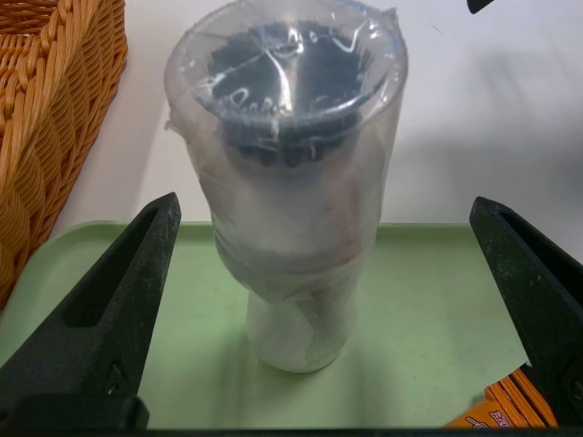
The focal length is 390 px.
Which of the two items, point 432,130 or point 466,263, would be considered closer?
point 466,263

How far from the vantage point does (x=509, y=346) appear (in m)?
0.180

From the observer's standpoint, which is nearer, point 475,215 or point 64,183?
point 475,215

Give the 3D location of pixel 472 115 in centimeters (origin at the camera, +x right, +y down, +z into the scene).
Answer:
(12.3, -7.0, 26.3)

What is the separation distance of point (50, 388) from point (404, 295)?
16.5cm

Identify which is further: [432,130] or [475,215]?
[432,130]

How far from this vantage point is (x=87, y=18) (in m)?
0.193

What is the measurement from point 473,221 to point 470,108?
0.587 feet

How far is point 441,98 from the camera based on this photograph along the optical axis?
0.898ft

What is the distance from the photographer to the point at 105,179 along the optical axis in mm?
249

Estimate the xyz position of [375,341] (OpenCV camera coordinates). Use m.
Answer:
(0.040, 0.058, 0.184)

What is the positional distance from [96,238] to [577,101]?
32.2cm

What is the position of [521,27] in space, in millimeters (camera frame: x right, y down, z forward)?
(187, -156, 315)

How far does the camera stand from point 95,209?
0.237 metres

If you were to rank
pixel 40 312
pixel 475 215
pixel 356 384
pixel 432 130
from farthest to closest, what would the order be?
pixel 432 130 → pixel 40 312 → pixel 356 384 → pixel 475 215

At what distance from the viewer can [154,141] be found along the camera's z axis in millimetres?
265

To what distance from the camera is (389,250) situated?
0.210 meters

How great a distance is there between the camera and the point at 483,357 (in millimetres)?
178

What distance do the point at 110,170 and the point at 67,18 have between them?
94mm

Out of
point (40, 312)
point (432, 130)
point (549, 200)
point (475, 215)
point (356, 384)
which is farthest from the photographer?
point (432, 130)

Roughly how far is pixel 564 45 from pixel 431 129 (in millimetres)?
145

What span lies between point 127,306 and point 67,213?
0.612 ft

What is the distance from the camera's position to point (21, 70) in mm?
163
